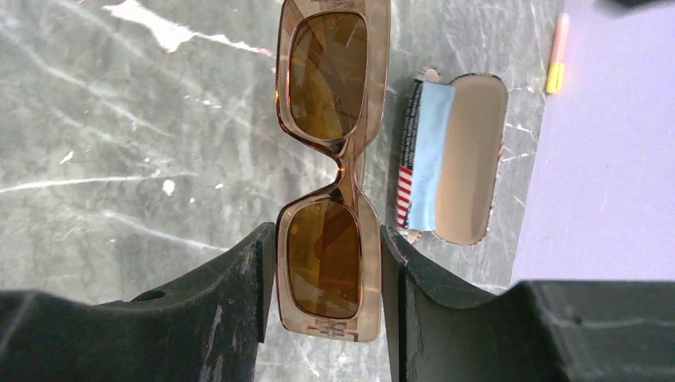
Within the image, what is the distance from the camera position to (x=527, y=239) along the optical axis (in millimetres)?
595

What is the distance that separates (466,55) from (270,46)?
246mm

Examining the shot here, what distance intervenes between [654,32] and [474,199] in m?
0.414

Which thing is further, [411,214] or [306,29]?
[411,214]

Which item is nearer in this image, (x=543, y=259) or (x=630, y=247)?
(x=630, y=247)

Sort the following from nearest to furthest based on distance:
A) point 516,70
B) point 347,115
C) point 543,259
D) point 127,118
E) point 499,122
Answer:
point 347,115, point 127,118, point 499,122, point 516,70, point 543,259

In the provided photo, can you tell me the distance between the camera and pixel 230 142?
21.0cm

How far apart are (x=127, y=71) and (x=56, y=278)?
10.5cm

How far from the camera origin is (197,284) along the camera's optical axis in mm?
81

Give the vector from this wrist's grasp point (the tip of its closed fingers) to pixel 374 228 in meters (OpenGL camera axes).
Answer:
(0.018, 0.003, 0.010)

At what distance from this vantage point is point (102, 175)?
0.168 m

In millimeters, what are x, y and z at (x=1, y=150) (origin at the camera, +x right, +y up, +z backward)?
(-142, 16, -143)

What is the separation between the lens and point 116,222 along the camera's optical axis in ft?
0.577

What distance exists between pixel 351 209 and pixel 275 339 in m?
0.173

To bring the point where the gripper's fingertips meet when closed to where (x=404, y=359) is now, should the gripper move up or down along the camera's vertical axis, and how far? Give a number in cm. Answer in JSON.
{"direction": "down", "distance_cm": 2.3}

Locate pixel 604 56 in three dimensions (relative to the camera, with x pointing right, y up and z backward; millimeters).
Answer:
(393, 200, -515)

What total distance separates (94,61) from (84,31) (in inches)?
0.50

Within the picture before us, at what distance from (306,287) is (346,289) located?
17 millimetres

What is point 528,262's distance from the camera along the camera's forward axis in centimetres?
59.4

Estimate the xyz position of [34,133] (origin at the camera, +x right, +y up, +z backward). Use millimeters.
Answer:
(-134, 24, -148)

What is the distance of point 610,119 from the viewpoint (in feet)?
1.676

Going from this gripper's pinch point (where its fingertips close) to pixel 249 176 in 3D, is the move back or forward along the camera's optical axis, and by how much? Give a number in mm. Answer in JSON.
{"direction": "forward", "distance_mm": 74}

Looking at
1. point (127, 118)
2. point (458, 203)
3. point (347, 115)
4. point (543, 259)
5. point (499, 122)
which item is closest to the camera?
point (347, 115)

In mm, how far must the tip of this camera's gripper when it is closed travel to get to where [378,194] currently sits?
171

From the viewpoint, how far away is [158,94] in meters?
0.178

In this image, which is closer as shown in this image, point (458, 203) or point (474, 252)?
point (458, 203)

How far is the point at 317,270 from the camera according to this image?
0.475 feet
